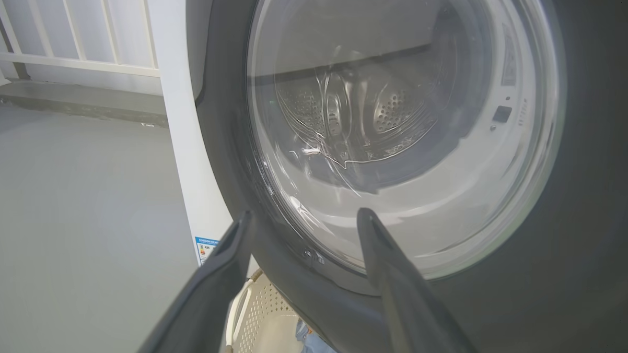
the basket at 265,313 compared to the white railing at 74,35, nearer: the basket
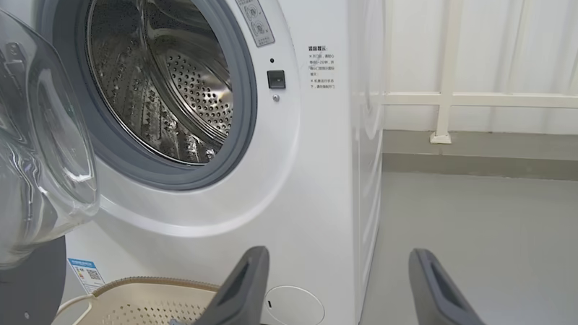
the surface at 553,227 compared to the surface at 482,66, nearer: the surface at 553,227
